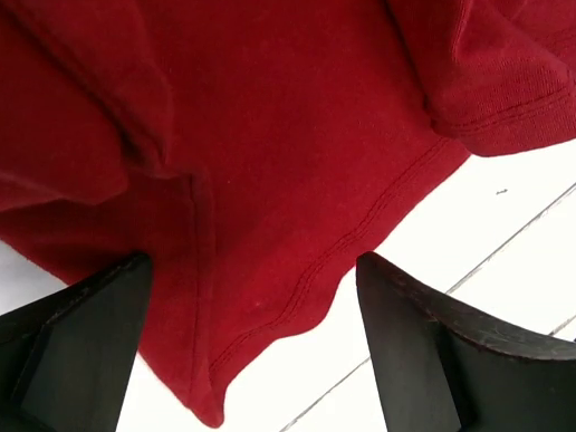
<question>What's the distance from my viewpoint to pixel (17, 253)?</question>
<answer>121 mm, roughly.</answer>
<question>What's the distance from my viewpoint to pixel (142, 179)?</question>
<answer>118 mm, roughly.</answer>
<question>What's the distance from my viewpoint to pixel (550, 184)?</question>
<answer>301 mm, roughly.</answer>
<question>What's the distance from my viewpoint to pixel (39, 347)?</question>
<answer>75 mm, roughly.</answer>
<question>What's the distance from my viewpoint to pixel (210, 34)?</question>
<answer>104 mm, roughly.</answer>
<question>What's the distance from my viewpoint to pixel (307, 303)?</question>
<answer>204 mm, roughly.</answer>
